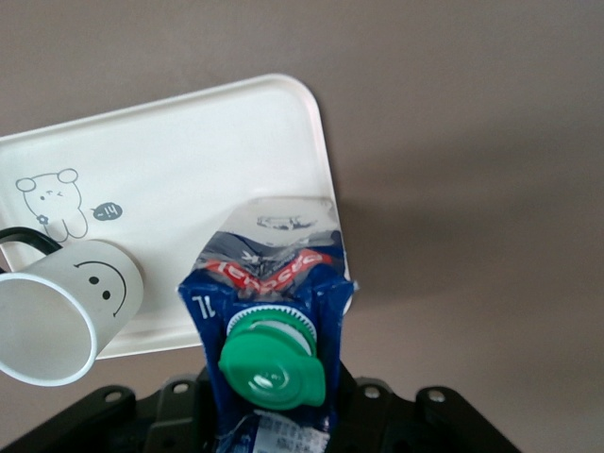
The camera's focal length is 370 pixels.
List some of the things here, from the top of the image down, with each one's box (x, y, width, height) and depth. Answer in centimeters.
- white tray: [0, 75, 335, 283]; 31.5 cm
- white mug: [0, 227, 143, 159]; 32.3 cm

